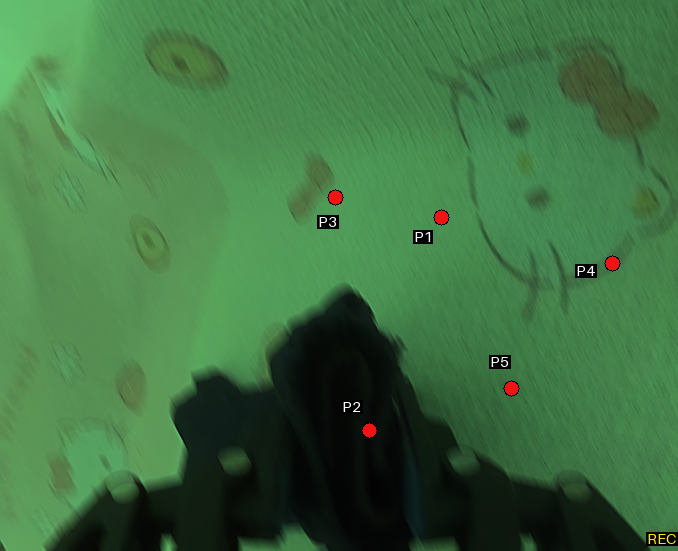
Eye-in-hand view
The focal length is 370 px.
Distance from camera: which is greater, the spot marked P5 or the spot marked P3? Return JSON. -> {"result": "spot marked P3"}
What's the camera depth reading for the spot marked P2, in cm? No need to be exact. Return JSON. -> {"result_cm": 9}
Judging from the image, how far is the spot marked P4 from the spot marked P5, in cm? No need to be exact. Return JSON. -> {"result_cm": 7}
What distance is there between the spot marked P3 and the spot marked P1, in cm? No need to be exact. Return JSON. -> {"result_cm": 10}
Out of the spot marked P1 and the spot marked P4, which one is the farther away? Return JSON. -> {"result": "spot marked P1"}
